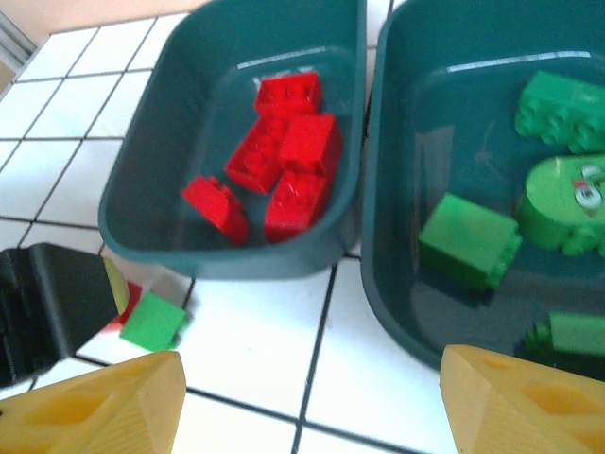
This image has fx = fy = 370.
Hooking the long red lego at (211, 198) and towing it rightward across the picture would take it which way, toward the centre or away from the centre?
toward the centre

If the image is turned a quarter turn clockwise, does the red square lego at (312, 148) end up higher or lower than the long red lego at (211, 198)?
lower

